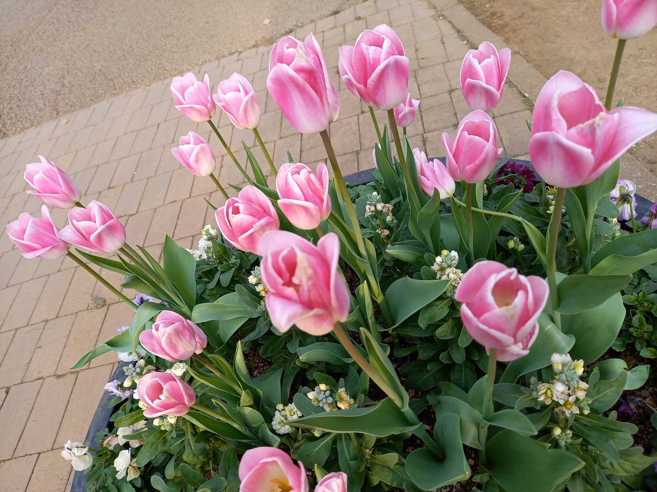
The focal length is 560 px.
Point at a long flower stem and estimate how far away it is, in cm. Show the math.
Position in the image: (553, 252)
Opposite edges: (557, 327), (558, 188)
Apparent size = √((558 − 557)² + (327 − 188)²) = 139 px
Real size ≈ 10.5 cm
Distance = focal length × real size / apparent size = 560 × 10.5 / 139 = 42.3 cm
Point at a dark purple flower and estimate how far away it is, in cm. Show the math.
Position in the image: (516, 176)
Opposite edges: (498, 171), (533, 182)
Apparent size = √((533 − 498)² + (182 − 171)²) = 37 px
Real size ≈ 4.7 cm
Distance = focal length × real size / apparent size = 560 × 4.7 / 37 = 71.1 cm
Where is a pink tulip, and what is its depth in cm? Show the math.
Position in the image: (303, 282)
Opposite edges: (280, 231), (325, 333)
Apparent size = √((325 − 280)² + (333 − 231)²) = 111 px
Real size ≈ 6.3 cm
Distance = focal length × real size / apparent size = 560 × 6.3 / 111 = 31.8 cm
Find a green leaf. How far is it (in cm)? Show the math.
Position in the image: (588, 291)
Opposite edges: (559, 300), (631, 278)
Apparent size = √((631 − 559)² + (300 − 278)²) = 75 px
Real size ≈ 5.6 cm
Distance = focal length × real size / apparent size = 560 × 5.6 / 75 = 41.8 cm
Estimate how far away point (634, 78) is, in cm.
112.2
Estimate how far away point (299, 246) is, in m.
0.312
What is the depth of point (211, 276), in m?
0.753
